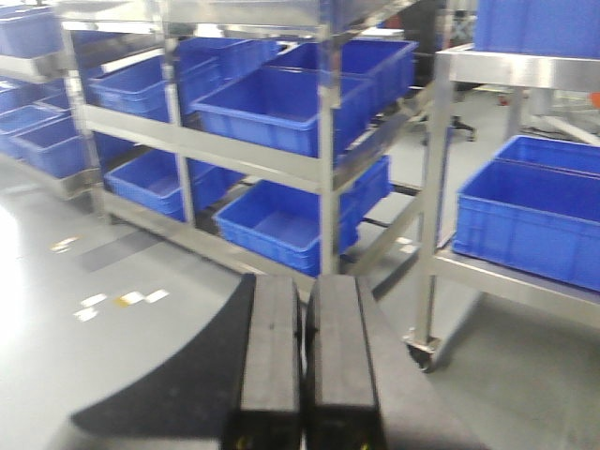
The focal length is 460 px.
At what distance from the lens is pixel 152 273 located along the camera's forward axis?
186.3cm

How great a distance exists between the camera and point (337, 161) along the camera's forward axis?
1310 millimetres

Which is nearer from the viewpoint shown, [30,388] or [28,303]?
[30,388]

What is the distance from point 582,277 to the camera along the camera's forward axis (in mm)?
1092

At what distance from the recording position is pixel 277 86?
1702 mm

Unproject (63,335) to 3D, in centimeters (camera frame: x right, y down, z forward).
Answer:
(-76.2, 44.1, 157.4)

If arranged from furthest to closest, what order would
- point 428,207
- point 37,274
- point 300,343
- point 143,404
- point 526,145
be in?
point 37,274 > point 526,145 > point 428,207 > point 300,343 > point 143,404

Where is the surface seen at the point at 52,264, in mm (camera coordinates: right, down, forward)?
(-995, 254, 1957)

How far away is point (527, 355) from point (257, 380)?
1550 mm

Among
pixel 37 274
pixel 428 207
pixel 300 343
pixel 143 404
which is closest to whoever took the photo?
pixel 143 404

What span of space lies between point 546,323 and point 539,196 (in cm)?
46.5

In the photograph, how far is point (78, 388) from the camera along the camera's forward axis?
1381 millimetres

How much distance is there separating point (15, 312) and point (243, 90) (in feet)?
3.80

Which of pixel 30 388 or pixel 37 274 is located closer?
pixel 30 388

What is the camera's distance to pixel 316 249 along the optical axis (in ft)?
4.33

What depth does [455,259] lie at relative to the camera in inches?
48.49

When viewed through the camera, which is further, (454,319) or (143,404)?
(454,319)

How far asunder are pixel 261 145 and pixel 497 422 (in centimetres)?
97.8

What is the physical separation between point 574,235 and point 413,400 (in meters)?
1.17

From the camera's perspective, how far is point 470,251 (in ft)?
4.05

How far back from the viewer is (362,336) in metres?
0.09

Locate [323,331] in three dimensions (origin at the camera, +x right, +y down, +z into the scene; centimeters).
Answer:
(0.7, 2.5, 9.0)

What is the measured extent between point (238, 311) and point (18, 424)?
5.018 feet
